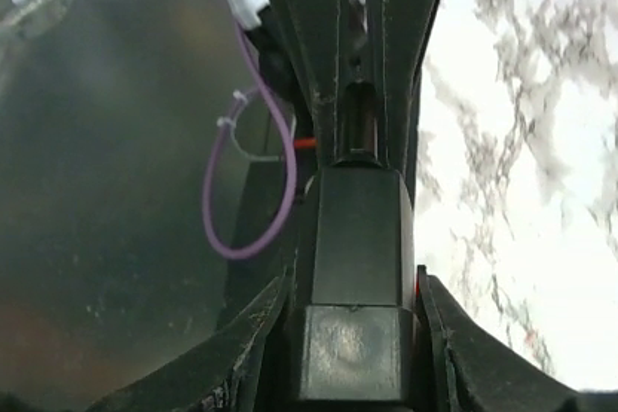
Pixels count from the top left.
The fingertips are 29 centimetres off the work surface.
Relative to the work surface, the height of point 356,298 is 33 centimetres.
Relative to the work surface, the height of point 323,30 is 34 centimetres.
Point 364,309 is 33 centimetres above the work surface.
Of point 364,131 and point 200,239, point 364,131 is higher.
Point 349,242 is 33 centimetres above the work surface.
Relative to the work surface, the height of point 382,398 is 33 centimetres.
